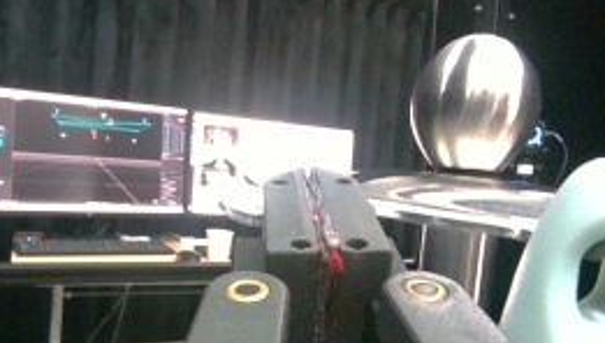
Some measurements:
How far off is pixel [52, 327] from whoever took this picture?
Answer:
Close to 1.42 meters.
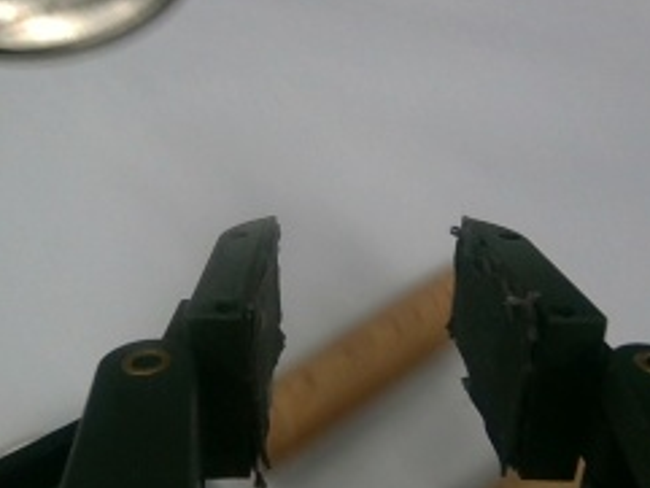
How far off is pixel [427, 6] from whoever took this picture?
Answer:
Close to 0.29 meters.
